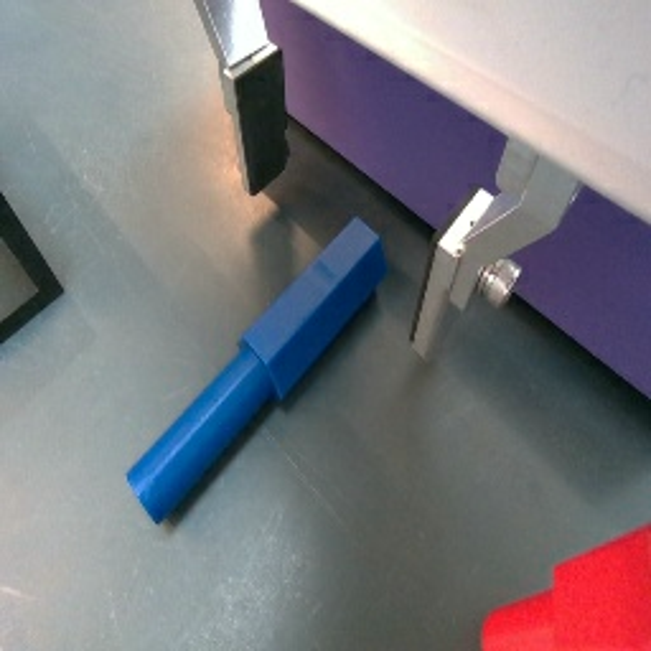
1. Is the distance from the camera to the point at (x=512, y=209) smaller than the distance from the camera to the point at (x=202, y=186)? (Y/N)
Y
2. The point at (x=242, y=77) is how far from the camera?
14.6 cm
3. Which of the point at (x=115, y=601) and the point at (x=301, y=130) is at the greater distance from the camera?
the point at (x=301, y=130)
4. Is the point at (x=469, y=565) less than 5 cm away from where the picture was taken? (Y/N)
N
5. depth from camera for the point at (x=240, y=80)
14.6 cm
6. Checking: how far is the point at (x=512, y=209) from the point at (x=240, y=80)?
10.4 cm
